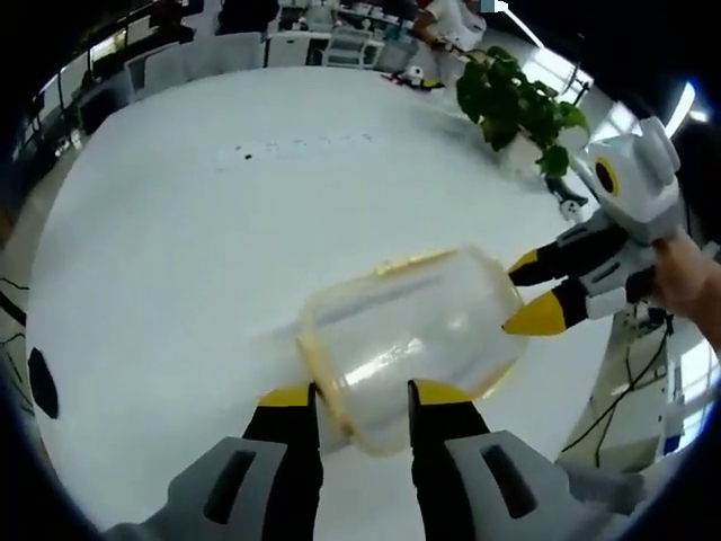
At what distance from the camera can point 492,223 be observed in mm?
348

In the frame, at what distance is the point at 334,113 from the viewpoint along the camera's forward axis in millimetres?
403

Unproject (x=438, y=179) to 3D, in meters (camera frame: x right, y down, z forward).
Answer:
(0.120, -0.152, 0.364)

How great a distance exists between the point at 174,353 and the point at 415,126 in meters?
0.577

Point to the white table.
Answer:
[168, 259]

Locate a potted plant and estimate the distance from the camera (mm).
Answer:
(518, 97), 324 mm

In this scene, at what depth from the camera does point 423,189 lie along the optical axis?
0.336m

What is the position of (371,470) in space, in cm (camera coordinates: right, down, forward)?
(0.4, 16.5, 14.7)

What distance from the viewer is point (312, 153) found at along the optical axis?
1.030 feet

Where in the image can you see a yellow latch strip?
[419,262]

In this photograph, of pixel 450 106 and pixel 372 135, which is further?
pixel 450 106

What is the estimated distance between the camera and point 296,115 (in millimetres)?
368

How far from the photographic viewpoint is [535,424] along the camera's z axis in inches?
7.68

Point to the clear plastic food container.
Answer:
(411, 333)

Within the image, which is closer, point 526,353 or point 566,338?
point 526,353

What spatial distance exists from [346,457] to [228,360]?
0.125 m

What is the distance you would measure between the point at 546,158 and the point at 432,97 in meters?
0.484

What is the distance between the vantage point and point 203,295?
18.1 cm

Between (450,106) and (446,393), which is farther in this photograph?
(450,106)

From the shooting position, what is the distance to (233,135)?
300 millimetres

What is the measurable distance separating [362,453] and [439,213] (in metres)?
0.302
